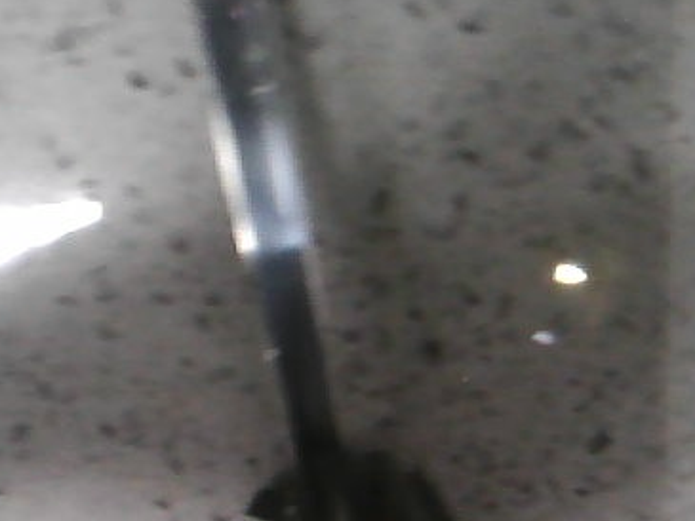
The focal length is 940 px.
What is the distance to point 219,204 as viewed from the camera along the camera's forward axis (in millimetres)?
109

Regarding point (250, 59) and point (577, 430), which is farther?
point (577, 430)

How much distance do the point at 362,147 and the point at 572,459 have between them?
0.052 m

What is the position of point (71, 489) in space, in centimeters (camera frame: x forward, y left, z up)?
(11.7, 3.5, -2.9)

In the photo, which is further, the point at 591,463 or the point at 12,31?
the point at 591,463

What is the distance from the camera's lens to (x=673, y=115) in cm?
11.4

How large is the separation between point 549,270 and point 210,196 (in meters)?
0.043

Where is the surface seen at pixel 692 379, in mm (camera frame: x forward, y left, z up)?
(125, -45, -16)

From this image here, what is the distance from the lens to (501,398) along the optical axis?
12.2cm

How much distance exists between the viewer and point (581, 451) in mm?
126

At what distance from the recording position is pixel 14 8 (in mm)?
100

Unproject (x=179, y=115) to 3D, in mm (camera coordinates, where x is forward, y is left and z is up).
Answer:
(106, 19, 16)

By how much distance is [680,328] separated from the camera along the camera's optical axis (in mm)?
122

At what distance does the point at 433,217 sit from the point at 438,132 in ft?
0.034

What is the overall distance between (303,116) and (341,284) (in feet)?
0.068

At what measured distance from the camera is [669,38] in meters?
0.111

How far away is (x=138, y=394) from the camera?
0.376 ft

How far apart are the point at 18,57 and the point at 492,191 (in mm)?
56

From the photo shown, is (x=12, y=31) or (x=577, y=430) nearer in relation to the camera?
(x=12, y=31)

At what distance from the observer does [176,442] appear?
0.385 feet

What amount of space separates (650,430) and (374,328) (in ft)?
0.135
